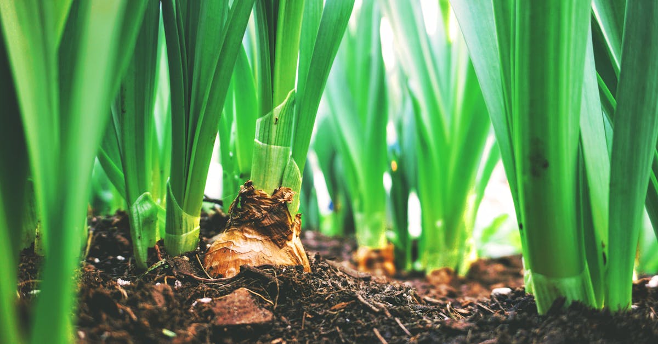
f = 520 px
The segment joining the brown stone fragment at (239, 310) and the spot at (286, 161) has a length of 0.079 metres.
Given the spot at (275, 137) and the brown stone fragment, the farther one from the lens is the spot at (275, 137).
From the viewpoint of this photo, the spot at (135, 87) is 0.237 metres away.
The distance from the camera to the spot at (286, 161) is 0.253 metres.
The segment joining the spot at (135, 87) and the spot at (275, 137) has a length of 0.068 metres.
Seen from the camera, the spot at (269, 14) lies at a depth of 0.245 metres.
